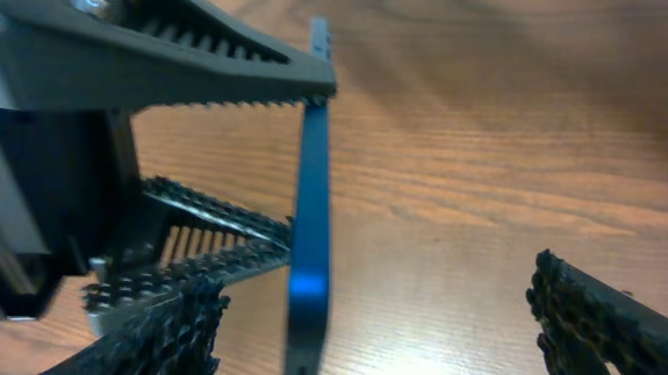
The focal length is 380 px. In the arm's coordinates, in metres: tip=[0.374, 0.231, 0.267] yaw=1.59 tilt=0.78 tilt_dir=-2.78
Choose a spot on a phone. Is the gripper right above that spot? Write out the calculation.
Phone: at (307, 224)
Where the gripper would land: (360, 302)
Offset right in the picture ≈ -0.001 m
Offset up in the picture ≈ 0.015 m
Picture right, in the arm's axes = (cos(yaw), sin(yaw)) = (cos(1.59), sin(1.59)) = (-0.019, 1.000)
Picture up, in the arm's axes = (-sin(yaw), cos(yaw)) = (-1.000, -0.019)
Move = offset right × picture right + offset up × picture up = -0.001 × (-0.019, 1.000) + 0.015 × (-1.000, -0.019) = (-0.015, -0.001) m
New position = tip + move = (0.374, 0.231) + (-0.015, -0.001) = (0.359, 0.230) m
Length of the move = √((-0.015)² + (-0.001)²) = 0.015 m
Lined up (within 0.02 m)? 0.015 < 0.02, so yes
